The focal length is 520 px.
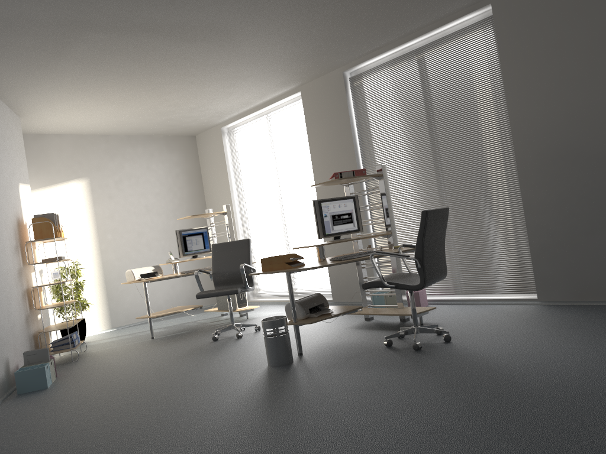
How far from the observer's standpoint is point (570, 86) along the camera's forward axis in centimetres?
460

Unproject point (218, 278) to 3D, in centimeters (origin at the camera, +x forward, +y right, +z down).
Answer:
(609, -98, 60)

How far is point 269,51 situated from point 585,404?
4467 millimetres

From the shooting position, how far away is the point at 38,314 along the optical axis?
607 cm

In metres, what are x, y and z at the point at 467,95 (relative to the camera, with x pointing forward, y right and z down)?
(5.41, 1.70, -1.36)

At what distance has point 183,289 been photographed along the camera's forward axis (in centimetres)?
875

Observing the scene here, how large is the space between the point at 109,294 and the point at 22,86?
3469 millimetres

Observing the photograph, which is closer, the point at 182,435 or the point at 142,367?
the point at 182,435

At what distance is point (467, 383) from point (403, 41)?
13.4 feet

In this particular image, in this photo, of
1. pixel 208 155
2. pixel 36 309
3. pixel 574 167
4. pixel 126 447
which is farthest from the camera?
pixel 208 155

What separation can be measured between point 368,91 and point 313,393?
4121 millimetres

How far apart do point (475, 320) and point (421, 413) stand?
7.37ft

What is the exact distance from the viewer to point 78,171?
25.7 ft

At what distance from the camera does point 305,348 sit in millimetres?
4647

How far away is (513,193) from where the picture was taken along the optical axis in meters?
5.16

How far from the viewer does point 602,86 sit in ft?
14.5

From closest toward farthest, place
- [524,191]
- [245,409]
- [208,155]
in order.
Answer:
[245,409] < [524,191] < [208,155]

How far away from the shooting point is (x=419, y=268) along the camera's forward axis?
3950mm

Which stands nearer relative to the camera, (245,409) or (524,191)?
(245,409)

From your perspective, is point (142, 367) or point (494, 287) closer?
point (142, 367)

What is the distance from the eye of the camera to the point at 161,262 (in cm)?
853

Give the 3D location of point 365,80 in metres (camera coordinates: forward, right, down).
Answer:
(6.38, 0.76, -1.79)

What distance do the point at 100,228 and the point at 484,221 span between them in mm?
5556
